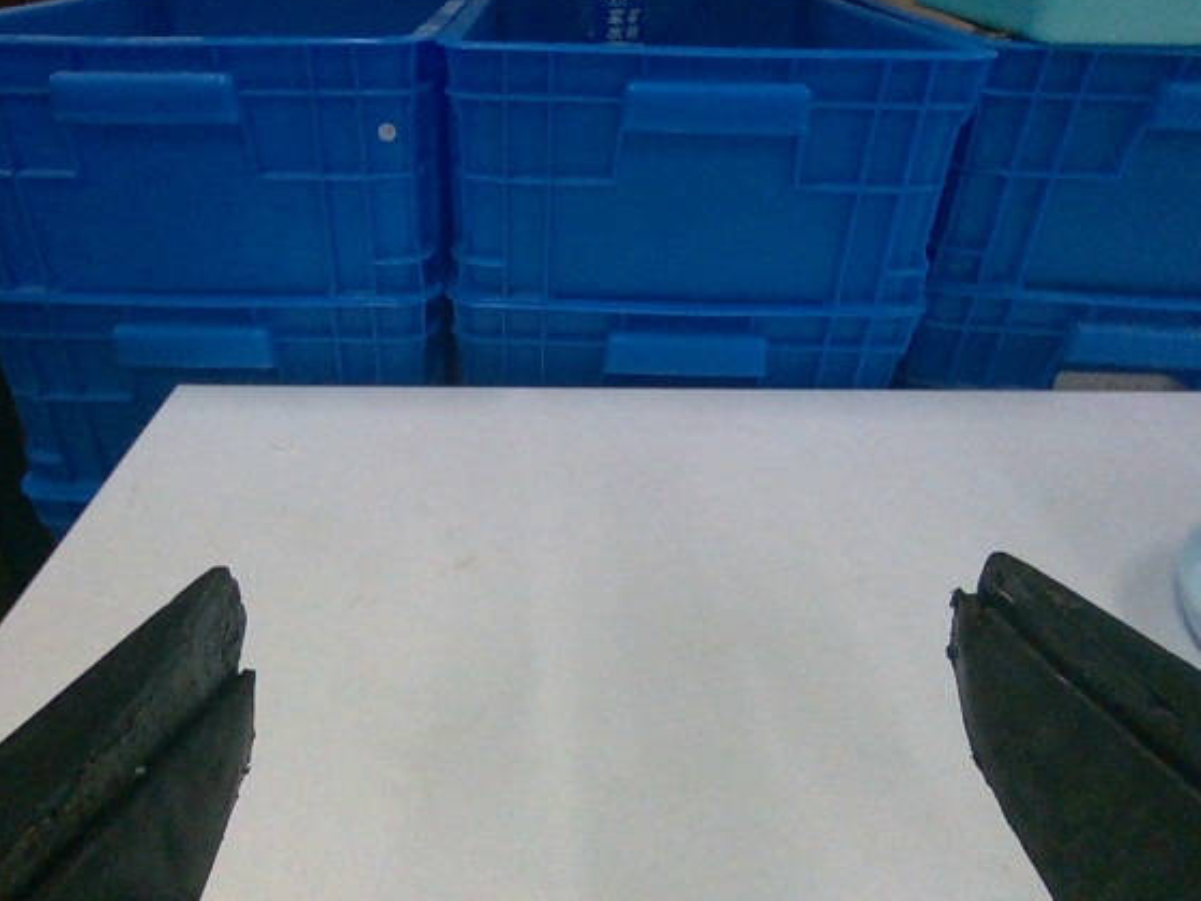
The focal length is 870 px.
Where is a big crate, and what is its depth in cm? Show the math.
Pixel: (510, 342)
Endpoints: (457, 338), (906, 351)
Size in pixels = sqrt((906 - 457)**2 + (351 - 338)**2) = 449 px
Real size ~ 30.0 cm
Depth = focal length * real size / size in pixels = 870 * 30.0 / 449 = 58.1 cm
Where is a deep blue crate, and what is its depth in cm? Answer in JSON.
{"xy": [153, 136], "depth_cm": 49.9}
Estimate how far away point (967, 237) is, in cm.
58.2
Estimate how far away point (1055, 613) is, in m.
0.09
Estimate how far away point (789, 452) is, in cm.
51.2
